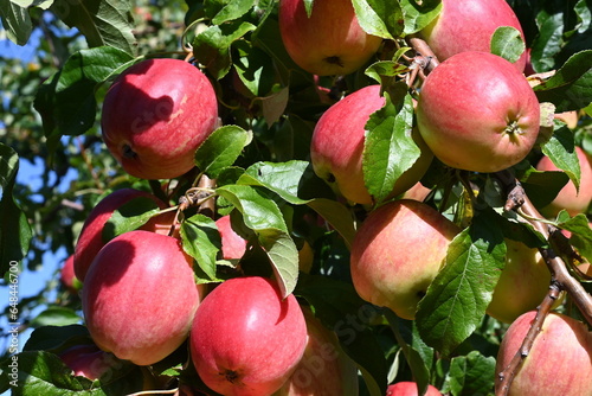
**Question:** How long is the apple leaf at (462, 285) in actual size? A rough figure will do.
**Answer:** 3 inches.

**Question:** Would you say the ripe apple at (140, 297) is wider than 1.1 inches?
**Answer:** Yes.

